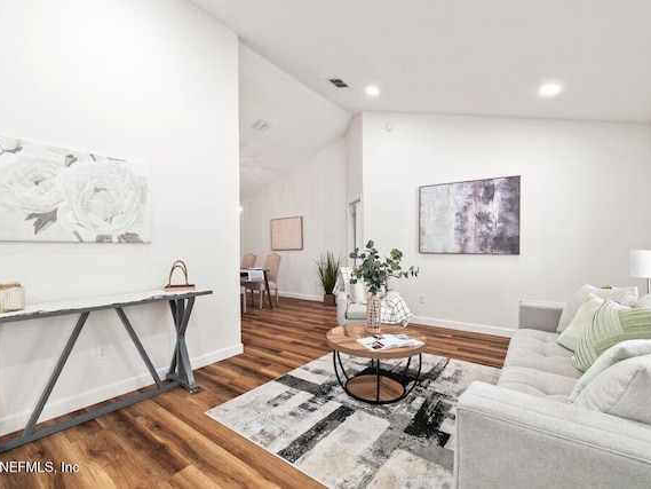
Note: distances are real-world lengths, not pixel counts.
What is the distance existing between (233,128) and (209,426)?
2.67m

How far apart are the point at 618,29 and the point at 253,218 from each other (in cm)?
658

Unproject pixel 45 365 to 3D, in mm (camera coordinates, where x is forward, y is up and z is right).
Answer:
(2081, -792, -1835)

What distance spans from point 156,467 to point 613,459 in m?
1.90

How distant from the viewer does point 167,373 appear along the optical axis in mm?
2751

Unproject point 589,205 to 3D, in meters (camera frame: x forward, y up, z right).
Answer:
(3.66, 0.43, 2.89)

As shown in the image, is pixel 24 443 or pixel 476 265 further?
pixel 476 265

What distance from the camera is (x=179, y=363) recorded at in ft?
8.71

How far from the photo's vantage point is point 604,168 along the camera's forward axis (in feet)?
11.8

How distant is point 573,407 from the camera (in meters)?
1.08

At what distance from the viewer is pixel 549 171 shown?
3801 millimetres

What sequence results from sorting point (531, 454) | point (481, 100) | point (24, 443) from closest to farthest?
1. point (531, 454)
2. point (24, 443)
3. point (481, 100)

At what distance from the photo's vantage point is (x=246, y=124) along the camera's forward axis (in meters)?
4.94

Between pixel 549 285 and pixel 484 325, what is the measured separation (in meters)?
0.86

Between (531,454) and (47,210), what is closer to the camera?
(531,454)

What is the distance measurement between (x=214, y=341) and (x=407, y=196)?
3074 mm

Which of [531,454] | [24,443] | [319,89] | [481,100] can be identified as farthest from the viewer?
[319,89]

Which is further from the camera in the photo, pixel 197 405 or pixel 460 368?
pixel 460 368

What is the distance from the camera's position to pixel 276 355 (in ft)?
10.9

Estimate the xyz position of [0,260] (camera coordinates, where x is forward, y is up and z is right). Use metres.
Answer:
(1.91, -0.10, -1.96)

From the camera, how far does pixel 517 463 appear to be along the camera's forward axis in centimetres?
100

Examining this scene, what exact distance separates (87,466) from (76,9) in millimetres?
2882

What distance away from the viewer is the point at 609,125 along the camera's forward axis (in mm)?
3577
